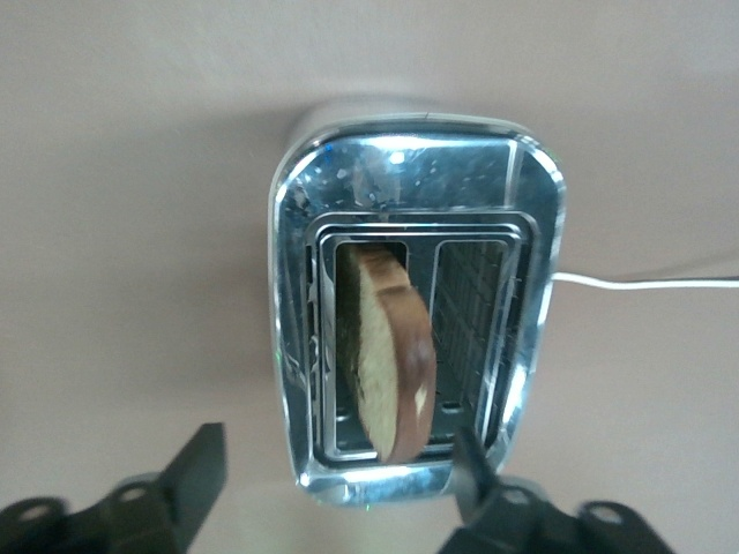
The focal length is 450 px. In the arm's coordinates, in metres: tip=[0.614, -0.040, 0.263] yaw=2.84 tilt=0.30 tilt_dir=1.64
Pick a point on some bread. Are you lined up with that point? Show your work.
Bread: pixel (386, 347)
Spot straight below the gripper: (332, 328)
Offset right in the image: about 0.024 m
Offset up in the image: about 0.007 m (measured parallel to the ground, though from here the point appears below the landing spot)
Image right, in the arm's axes = (cos(yaw), sin(yaw)) = (cos(2.84), sin(2.84)) = (-0.955, 0.297)
Image up, in the arm's axes = (-sin(yaw), cos(yaw)) = (-0.297, -0.955)
Move = offset right * image right + offset up * image up = 0.024 * (-0.955, 0.297) + 0.007 * (-0.297, -0.955) = (-0.025, 0.000) m
Target = tip + move = (0.614, -0.040) + (-0.025, 0.000) = (0.589, -0.040) m
Length of the move = sqrt((-0.025)^2 + 0.000^2) = 0.025 m
Lined up (within 0.02 m)? 0.025 >= 0.02, so no
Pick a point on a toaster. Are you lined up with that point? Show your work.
Toaster: pixel (410, 162)
Spot straight below the gripper: (332, 328)
Offset right in the image: about 0.039 m
Offset up in the image: about 0.089 m
Image right, in the arm's axes = (cos(yaw), sin(yaw)) = (cos(2.84), sin(2.84)) = (-0.955, 0.297)
Image up, in the arm's axes = (-sin(yaw), cos(yaw)) = (-0.297, -0.955)
Move = offset right * image right + offset up * image up = 0.039 * (-0.955, 0.297) + 0.089 * (-0.297, -0.955) = (-0.064, -0.073) m
Target = tip + move = (0.614, -0.040) + (-0.064, -0.073) = (0.550, -0.113) m
Length of the move = sqrt((-0.064)^2 + (-0.073)^2) = 0.097 m
Lined up (within 0.02 m)? 0.097 >= 0.02, so no
